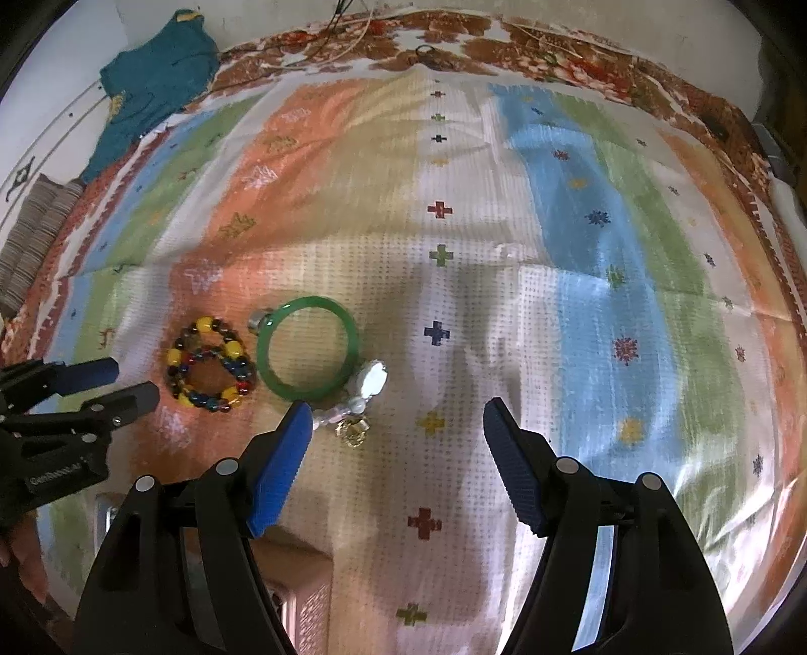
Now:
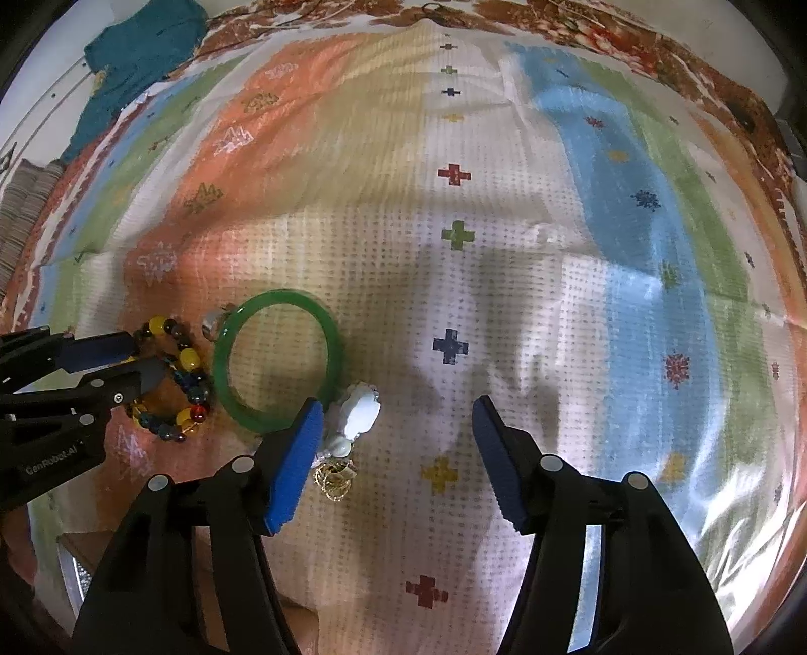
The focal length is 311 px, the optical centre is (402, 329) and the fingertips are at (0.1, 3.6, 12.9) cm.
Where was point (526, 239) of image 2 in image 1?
[491, 256]
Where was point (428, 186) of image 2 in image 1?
[420, 219]
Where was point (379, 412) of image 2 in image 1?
[386, 379]
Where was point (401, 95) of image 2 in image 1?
[398, 142]
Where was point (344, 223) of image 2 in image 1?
[358, 248]
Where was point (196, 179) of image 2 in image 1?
[230, 208]
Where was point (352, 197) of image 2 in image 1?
[364, 228]
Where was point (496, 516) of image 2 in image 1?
[476, 454]
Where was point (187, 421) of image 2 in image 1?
[233, 395]
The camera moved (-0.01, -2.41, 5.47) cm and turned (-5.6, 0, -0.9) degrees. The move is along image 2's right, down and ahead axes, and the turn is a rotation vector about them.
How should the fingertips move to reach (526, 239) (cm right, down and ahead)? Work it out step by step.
Match in image 1: (491, 256)
Lens distortion: too large to triangulate
Depth ≈ 14.6 cm
Right of the camera ≈ 6.3 cm
Down from the camera ≈ -4.6 cm
Offset = (right, down, depth) - fingertips = (6.3, -4.6, 14.6) - (0.1, 3.6, 12.9) = (6.2, -8.2, 1.7) cm
If I closed now, would that point be between the fingertips? no
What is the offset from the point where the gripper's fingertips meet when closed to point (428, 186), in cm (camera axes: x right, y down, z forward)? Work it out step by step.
Match in image 1: (420, 219)
Lens distortion: small
With the camera's turn undone = (420, 219) rotated by (5.6, 0, 0.9) degrees = (423, 184)
Disparity in x = 423 - 428 = -5 px, too small to triangulate
Depth ≈ 16.9 cm
Right of the camera ≈ 1.5 cm
Down from the camera ≈ -8.5 cm
Offset = (right, down, depth) - fingertips = (1.5, -8.5, 16.9) - (0.1, 3.6, 12.9) = (1.4, -12.1, 4.0) cm
If I closed now, would that point be between the fingertips? no
